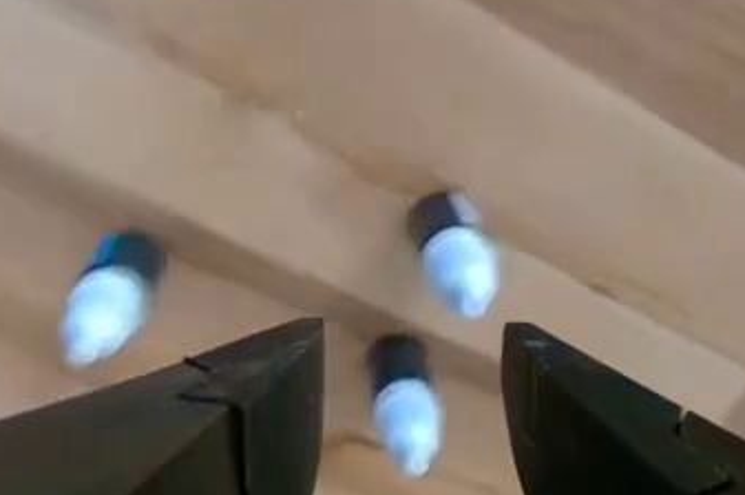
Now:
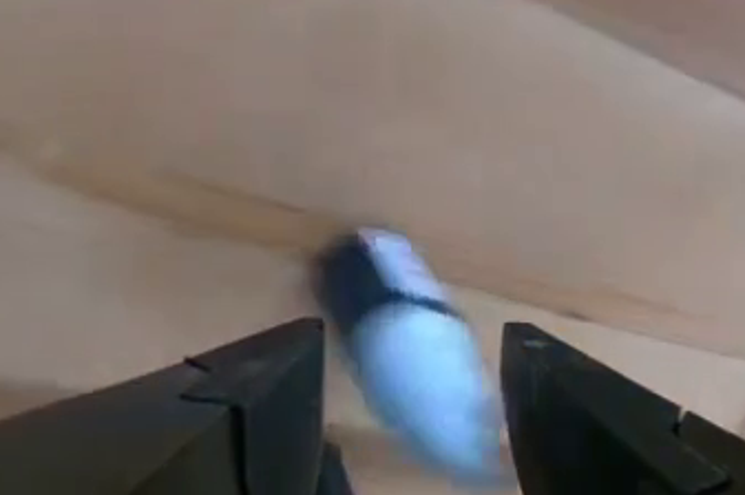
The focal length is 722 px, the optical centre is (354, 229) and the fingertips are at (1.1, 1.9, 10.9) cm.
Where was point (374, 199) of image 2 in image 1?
[466, 174]
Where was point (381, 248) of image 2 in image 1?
[464, 205]
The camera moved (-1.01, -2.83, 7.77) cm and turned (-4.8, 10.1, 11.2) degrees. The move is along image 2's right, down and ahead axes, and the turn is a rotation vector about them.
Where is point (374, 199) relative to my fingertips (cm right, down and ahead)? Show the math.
In image 1: (466, 174)
Lens distortion: small
With the camera's turn undone = (466, 174) rotated by (4.8, -10.1, -11.2) degrees = (320, 105)
Disparity in y = 105 - 199 = -94 px
Pixels from centre = 105 - 229 = -124 px
Depth = (focal length * move down - pixels from centre * move ahead) / disparity = (722 * (-2.83) - (-124) * 7.77) / (-94) = (-2043.26 - (-963.48)) / (-94) = -1079.78 / (-94) = 11.5 cm
Right of the camera = (x - centre x) * depth / focal length = (374 - 354) * 11.5 / 722 = 0.3 cm
Down from the camera = (y - centre y) * depth / focal length = (199 - 229) * 11.5 / 722 = -0.5 cm
From the fingertips = (right, down, depth) - fingertips = (0.3, -0.5, 11.5) - (1.1, 1.9, 10.9) = (-0.8, -2.4, 0.6) cm
Would the fingertips close on that exact spot? no
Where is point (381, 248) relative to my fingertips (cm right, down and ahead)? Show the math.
In image 1: (464, 205)
Lens distortion: small
With the camera's turn undone = (464, 205) rotated by (4.8, -10.1, -11.2) degrees = (324, 136)
Disparity in y = 136 - 248 = -112 px
Pixels from centre = 136 - 229 = -93 px
Depth = (focal length * move down - pixels from centre * move ahead) / disparity = (722 * (-2.83) - (-93) * 7.77) / (-112) = (-2043.26 - (-722.61)) / (-112) = -1320.65 / (-112) = 11.8 cm
Right of the camera = (x - centre x) * depth / focal length = (381 - 354) * 11.8 / 722 = 0.4 cm
Down from the camera = (y - centre y) * depth / focal length = (248 - 229) * 11.8 / 722 = 0.3 cm
From the fingertips = (right, down, depth) - fingertips = (0.4, 0.3, 11.8) - (1.1, 1.9, 10.9) = (-0.7, -1.6, 0.9) cm
Would the fingertips close on that exact spot? maybe
